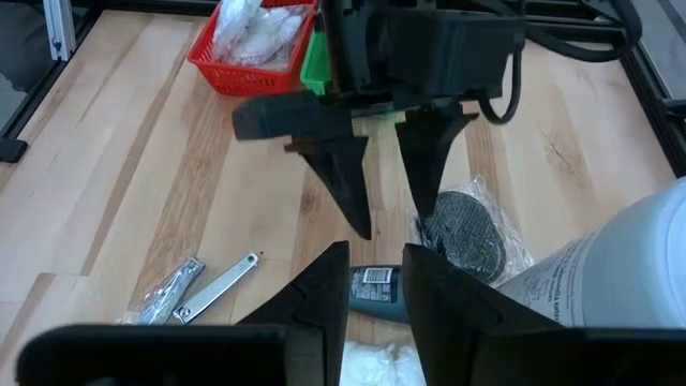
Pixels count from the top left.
If someone wrongly assumed the white canister at [608, 283] and the barcode label at [377, 275] were equally far from the camera, would they underestimate or overestimate how big the white canister at [608, 283] is compared with the barcode label at [377, 275]?
overestimate
If the camera faces along -z, as in OpenGL, which would have the larger z coordinate, the barcode label at [377, 275] or the white canister at [608, 283]?
the white canister
Swiping on a touchscreen showing this image from the barcode label at [377, 275] straight over to the white canister at [608, 283], would the swipe go left or right?
right
If this photo were rotated a quarter turn clockwise, would the barcode label at [377, 275] end up below or above the white canister at [608, 283]?
above
